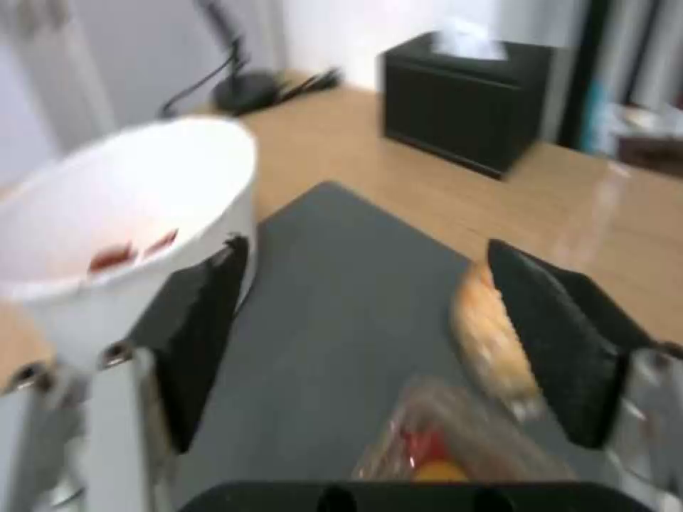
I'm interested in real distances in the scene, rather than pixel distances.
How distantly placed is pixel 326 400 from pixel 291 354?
1.84 inches

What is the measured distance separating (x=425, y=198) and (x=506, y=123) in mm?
109

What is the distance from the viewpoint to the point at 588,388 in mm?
84

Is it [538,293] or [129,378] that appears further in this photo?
[538,293]

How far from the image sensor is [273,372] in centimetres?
27.4

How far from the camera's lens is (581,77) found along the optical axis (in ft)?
1.778

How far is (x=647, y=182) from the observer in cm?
38.8

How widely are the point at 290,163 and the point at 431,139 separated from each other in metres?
0.200

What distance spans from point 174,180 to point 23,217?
13.3 centimetres

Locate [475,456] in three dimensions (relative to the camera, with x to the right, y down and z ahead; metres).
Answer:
(0.083, 0.094, 0.216)

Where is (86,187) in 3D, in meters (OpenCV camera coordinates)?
(-0.268, -0.055, 0.359)

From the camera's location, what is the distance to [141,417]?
0.068m

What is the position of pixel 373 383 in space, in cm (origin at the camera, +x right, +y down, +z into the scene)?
(2.3, 7.1, 25.9)

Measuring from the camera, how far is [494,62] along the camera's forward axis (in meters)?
0.408

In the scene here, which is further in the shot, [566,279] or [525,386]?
[525,386]

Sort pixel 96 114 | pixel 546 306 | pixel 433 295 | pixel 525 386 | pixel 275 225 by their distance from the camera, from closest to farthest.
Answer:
pixel 546 306 < pixel 525 386 < pixel 433 295 < pixel 275 225 < pixel 96 114

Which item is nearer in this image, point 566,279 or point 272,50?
point 566,279

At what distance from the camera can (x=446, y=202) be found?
402mm

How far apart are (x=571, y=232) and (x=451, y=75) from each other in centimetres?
19.1

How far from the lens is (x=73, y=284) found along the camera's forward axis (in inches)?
8.25

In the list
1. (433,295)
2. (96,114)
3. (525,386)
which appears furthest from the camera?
(96,114)

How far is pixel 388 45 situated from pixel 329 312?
0.458m

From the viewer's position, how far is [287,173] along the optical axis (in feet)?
1.605
